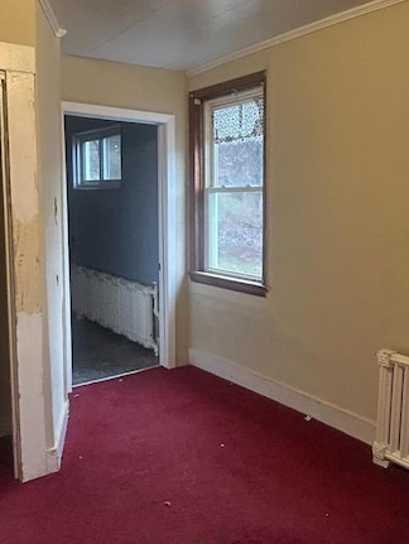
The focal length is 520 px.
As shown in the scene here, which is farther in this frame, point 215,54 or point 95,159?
point 95,159

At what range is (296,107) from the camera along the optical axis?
133 inches

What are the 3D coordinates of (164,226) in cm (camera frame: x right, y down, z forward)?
(-33, -40, 452)

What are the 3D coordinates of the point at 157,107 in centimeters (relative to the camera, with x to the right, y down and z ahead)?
(-38, -137, 433)

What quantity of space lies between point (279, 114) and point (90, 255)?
348cm

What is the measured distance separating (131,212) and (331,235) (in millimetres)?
2704

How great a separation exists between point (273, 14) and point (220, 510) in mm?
2766

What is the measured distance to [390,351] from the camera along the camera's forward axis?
9.22ft

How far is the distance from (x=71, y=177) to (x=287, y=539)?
5346mm

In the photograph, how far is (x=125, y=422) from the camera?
3608 millimetres

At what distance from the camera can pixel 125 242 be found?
5.58 m

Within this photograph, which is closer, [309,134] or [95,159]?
[309,134]

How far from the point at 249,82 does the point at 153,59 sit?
811 mm

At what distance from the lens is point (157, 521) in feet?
8.17

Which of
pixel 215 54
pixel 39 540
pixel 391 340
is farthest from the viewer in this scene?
pixel 215 54

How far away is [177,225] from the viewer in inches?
178

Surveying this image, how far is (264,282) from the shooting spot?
3.80 meters

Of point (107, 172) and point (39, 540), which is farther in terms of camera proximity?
point (107, 172)

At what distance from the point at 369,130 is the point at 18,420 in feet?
8.23

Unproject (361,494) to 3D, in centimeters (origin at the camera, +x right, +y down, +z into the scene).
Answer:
(82, 114, 261)

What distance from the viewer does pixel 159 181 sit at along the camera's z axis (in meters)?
4.50

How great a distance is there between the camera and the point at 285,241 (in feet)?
11.7

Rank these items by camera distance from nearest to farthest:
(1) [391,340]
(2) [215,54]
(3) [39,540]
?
(3) [39,540] → (1) [391,340] → (2) [215,54]
